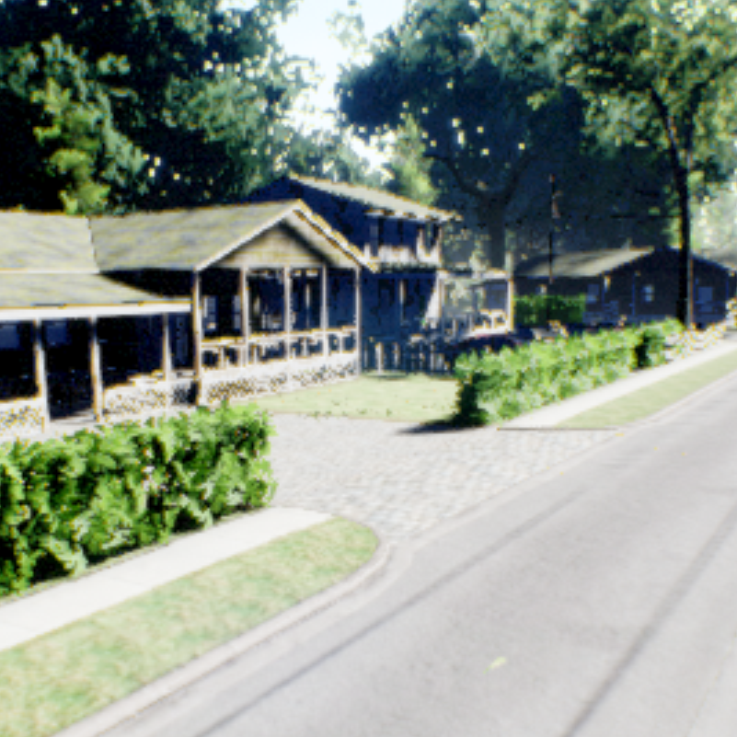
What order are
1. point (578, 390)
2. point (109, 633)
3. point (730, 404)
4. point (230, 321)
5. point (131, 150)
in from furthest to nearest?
point (131, 150) > point (230, 321) > point (578, 390) > point (730, 404) > point (109, 633)

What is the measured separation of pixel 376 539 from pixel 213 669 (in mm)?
4692

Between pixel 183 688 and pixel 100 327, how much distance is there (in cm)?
2502

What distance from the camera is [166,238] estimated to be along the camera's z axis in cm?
3162

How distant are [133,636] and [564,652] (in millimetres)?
4620

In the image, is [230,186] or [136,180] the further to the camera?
[230,186]

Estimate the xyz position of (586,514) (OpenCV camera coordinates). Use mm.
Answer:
(3591, 2506, 14702)

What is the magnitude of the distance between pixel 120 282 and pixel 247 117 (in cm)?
3509

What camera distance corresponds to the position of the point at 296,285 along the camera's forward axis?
46602 millimetres

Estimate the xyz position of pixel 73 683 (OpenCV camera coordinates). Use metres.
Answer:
(-2.86, 3.04, 8.05)

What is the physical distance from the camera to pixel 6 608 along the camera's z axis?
10074mm

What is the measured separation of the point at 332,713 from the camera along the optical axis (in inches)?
303

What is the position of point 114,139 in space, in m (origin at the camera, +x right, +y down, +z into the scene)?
(-16.46, -14.29, 58.24)

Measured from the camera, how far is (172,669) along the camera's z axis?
8.37m

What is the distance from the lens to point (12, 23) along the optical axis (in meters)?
61.0

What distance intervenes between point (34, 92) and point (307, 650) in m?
57.4

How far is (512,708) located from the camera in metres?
7.81

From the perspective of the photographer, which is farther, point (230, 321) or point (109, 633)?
point (230, 321)

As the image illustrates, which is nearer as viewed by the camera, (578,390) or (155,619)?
(155,619)

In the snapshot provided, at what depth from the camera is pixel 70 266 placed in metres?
29.1

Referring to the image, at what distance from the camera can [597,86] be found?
171ft

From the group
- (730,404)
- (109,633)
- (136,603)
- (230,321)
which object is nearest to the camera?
(109,633)

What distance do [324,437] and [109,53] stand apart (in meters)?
48.1
